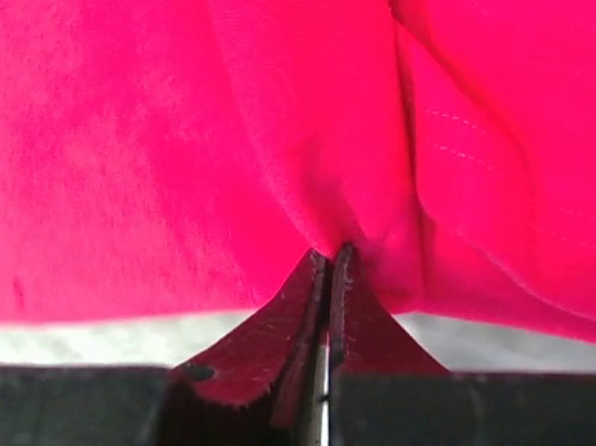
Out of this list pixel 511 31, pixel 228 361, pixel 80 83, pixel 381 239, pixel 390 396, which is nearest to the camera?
pixel 390 396

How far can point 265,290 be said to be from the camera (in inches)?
6.94

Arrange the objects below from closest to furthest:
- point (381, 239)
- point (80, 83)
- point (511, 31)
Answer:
point (511, 31) → point (381, 239) → point (80, 83)

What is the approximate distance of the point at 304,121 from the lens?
14.8cm

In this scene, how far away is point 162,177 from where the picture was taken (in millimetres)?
174

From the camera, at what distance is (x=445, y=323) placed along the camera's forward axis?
0.546 ft

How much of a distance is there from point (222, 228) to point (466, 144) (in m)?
0.073

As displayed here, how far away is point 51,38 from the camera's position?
0.557ft

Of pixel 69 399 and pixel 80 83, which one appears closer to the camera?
pixel 69 399

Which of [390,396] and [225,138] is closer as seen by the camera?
[390,396]

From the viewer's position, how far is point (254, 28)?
0.464 feet

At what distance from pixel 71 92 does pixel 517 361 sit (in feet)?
0.477

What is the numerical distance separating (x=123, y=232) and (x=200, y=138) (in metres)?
0.039

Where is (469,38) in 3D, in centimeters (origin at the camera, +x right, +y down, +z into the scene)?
(3.9, -4.2, 13.1)

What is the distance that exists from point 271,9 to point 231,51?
0.017 metres

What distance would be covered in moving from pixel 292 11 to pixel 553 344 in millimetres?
108

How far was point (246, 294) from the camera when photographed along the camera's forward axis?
178 mm

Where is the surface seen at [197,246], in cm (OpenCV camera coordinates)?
(-2.8, 0.7, 17.7)

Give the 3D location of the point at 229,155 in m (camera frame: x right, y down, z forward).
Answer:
(-0.018, -0.019, 0.167)

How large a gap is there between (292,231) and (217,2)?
63mm

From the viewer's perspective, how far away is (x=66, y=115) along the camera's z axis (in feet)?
0.580

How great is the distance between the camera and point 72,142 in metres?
0.179

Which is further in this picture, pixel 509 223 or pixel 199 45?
pixel 199 45
